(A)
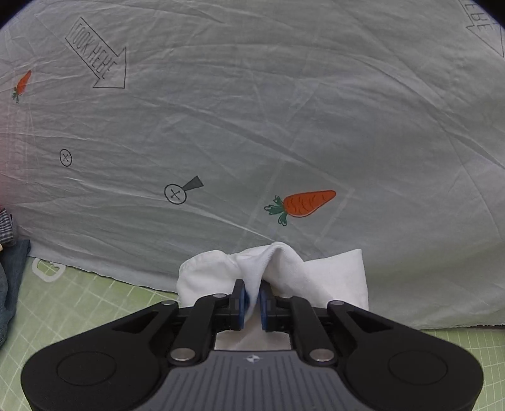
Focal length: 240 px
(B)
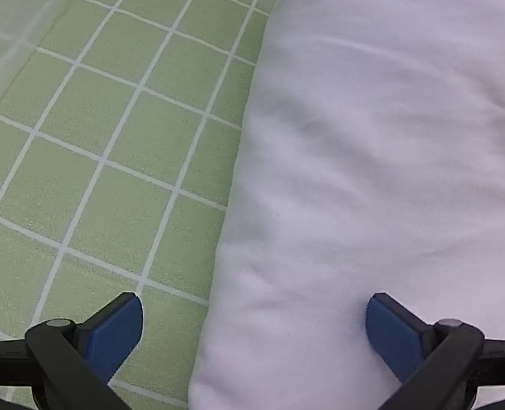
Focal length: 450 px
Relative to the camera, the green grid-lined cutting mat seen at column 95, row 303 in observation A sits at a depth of 0.29 meters.
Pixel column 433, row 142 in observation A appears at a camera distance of 0.17 meters.
